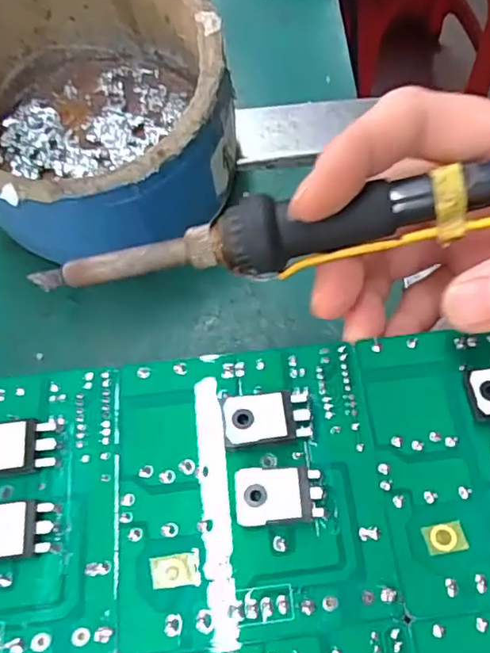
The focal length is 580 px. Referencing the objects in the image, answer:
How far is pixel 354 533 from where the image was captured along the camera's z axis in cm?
14.6

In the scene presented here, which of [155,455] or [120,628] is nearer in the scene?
[120,628]

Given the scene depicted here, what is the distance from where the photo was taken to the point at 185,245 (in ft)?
0.612

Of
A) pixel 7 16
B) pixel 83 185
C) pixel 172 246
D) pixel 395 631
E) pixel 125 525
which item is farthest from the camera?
pixel 7 16

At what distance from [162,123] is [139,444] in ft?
0.629

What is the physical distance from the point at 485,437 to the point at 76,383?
0.122 metres

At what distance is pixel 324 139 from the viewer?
0.301 meters

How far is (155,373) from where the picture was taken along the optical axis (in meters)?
0.178

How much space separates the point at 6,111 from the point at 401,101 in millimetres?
215

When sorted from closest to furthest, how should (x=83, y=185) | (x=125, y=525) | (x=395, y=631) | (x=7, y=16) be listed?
(x=395, y=631), (x=125, y=525), (x=83, y=185), (x=7, y=16)

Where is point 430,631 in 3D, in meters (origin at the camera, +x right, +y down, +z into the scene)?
(0.046, 0.076, 0.131)

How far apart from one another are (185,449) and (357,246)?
0.080 m

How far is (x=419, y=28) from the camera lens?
1.310 metres

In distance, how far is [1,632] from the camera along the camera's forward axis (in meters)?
0.140

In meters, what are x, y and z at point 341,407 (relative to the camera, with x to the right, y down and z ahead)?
(0.029, 0.025, 0.167)

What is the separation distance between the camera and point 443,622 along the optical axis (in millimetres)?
132

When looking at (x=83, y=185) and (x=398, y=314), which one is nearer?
(x=398, y=314)

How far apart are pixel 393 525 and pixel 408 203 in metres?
0.093

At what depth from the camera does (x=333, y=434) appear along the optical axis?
16.3 centimetres

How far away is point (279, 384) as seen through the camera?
172mm

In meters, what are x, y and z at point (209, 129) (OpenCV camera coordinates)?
(-0.013, -0.075, 0.241)

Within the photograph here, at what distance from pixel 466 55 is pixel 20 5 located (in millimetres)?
1244

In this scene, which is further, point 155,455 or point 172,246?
point 172,246
